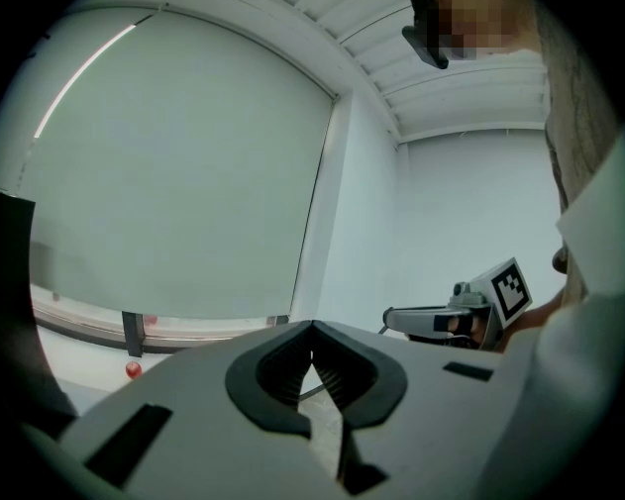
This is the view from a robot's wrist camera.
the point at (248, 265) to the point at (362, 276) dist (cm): 80
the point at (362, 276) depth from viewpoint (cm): 109
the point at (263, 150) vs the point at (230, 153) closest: point at (230, 153)
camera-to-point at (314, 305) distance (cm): 84
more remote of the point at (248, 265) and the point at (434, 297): point at (434, 297)
